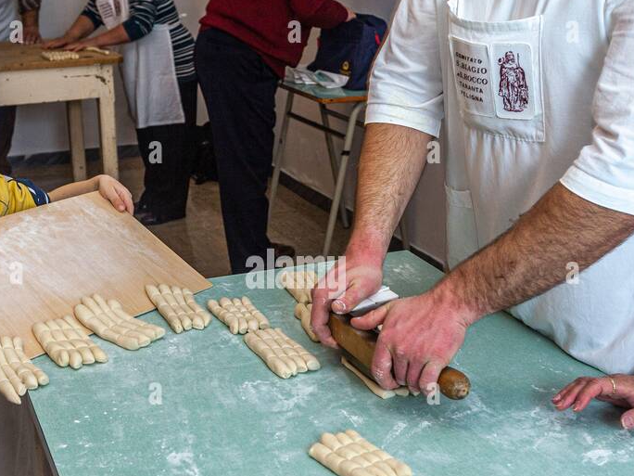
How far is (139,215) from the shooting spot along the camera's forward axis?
5802mm

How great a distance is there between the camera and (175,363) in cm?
170

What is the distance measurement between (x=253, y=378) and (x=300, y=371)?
0.28 ft

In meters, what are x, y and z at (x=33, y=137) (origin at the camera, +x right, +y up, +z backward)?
(-2.16, 0.76, -7.19)

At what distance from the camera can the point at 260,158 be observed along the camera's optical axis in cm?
459

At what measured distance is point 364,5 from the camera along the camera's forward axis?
17.1 feet

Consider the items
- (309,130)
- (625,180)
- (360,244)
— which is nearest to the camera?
(625,180)

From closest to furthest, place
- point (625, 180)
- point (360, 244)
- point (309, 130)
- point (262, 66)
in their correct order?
point (625, 180)
point (360, 244)
point (262, 66)
point (309, 130)

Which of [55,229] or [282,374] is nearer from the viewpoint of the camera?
[282,374]

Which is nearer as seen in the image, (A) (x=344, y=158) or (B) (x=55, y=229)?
(B) (x=55, y=229)

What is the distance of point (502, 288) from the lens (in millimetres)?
1540

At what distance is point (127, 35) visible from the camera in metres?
5.52

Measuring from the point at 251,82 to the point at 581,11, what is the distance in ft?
9.60

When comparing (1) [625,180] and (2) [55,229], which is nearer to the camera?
(1) [625,180]

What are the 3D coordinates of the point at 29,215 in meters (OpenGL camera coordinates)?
(-0.62, 0.05, -2.02)

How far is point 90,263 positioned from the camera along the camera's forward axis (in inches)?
79.7

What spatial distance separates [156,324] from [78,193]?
1.74 feet

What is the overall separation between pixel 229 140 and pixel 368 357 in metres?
3.07

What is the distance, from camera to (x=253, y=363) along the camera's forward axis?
170cm

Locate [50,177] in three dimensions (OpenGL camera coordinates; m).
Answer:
(-1.95, 0.44, -6.89)

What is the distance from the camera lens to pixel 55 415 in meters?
1.50

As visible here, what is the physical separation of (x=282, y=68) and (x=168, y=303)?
2.80 m

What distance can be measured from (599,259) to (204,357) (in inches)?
28.4
